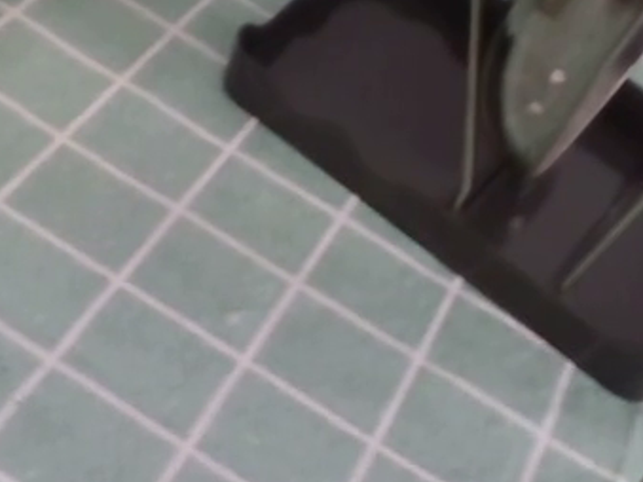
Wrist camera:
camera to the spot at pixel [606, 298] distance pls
45.7cm.
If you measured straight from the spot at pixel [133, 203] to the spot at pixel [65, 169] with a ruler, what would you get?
2.6cm.
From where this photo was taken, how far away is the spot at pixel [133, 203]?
40.0cm.
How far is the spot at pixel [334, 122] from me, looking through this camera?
46.6cm.
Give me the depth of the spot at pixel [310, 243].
41.9cm.
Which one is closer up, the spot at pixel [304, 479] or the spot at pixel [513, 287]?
The spot at pixel [304, 479].
